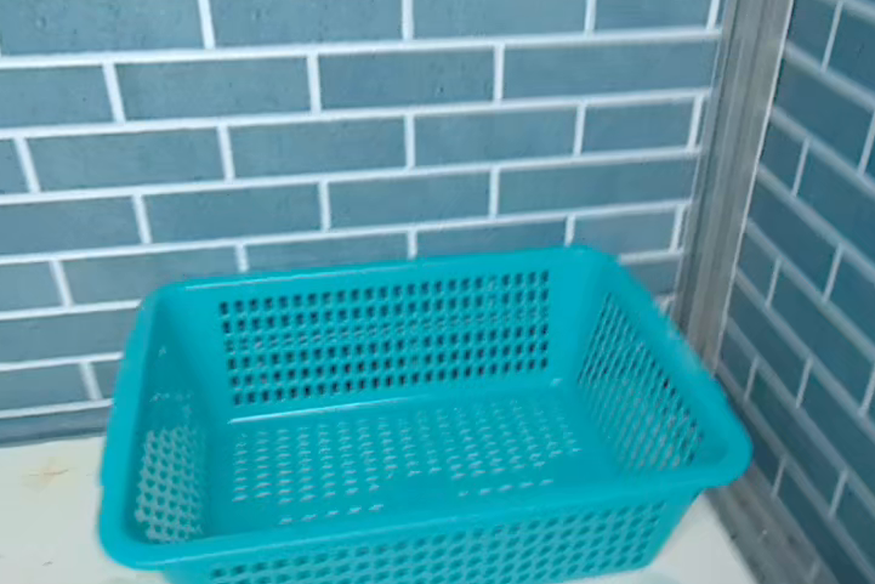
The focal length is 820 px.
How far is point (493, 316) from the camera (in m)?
0.641
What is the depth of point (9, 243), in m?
0.560
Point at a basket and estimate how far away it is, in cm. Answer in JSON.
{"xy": [418, 434], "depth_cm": 62.7}
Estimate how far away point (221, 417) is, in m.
0.628
